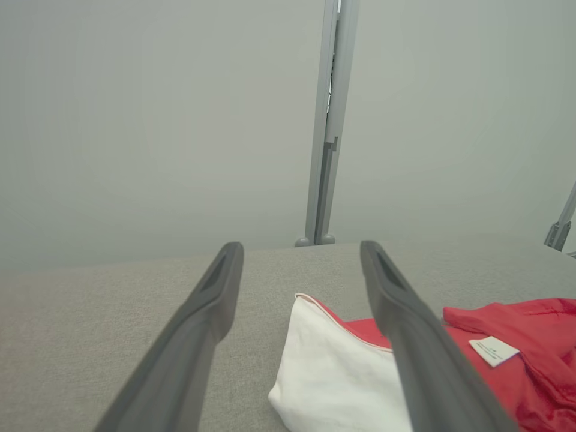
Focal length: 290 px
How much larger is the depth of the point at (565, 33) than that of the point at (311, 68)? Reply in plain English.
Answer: Depth difference is 0.102 metres.
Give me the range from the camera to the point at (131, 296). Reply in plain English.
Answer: Looks like 0.324 metres.
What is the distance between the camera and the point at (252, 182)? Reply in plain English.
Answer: Close to 0.675 metres.
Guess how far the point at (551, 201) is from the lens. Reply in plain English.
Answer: The point at (551, 201) sits about 0.962 metres away.
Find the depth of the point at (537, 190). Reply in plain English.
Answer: Roughly 0.922 metres.
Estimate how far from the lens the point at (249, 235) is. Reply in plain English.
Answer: It's 0.723 metres away.
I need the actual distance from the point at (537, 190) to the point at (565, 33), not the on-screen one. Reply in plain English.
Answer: I get 0.463 metres.
